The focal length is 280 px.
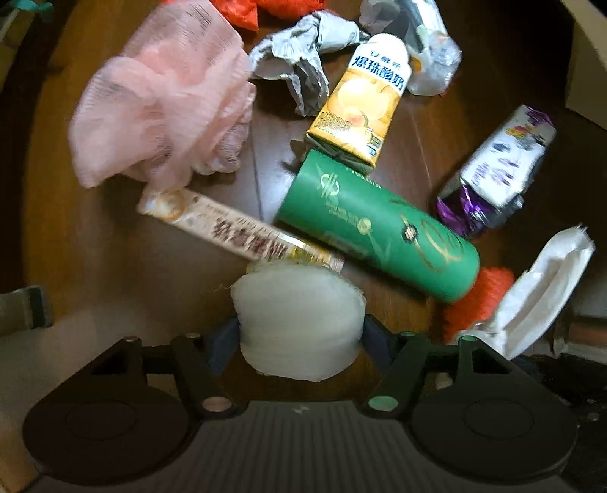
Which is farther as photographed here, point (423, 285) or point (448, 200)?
point (448, 200)

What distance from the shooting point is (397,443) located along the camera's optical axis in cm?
4.4

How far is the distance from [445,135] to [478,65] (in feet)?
0.477

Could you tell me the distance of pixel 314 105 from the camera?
0.189 m

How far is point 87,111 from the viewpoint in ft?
0.361

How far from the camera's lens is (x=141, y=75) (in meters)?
0.109

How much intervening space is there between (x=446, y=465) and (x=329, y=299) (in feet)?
0.315

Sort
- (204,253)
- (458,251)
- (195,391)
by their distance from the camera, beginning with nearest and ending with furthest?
(195,391)
(458,251)
(204,253)

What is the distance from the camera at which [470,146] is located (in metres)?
0.225

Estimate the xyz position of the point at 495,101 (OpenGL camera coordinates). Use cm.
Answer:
(22.7, 17.6, -23.5)

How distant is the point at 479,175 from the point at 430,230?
0.065 meters

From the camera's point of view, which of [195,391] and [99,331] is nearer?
[195,391]

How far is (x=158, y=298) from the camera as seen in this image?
182 mm

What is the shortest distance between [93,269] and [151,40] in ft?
0.541

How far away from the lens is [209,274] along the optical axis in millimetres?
188

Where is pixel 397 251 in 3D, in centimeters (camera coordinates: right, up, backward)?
(5.9, 0.1, -16.4)

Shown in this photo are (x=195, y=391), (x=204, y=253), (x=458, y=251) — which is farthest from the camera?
(x=204, y=253)

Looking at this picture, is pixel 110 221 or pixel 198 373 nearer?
pixel 198 373

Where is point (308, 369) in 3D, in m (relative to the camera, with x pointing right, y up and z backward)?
(0.004, -0.057, -0.132)

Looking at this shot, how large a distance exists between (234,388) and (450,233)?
188mm

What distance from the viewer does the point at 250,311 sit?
0.135m

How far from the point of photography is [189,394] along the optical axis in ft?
0.203

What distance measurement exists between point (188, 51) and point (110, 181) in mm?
115
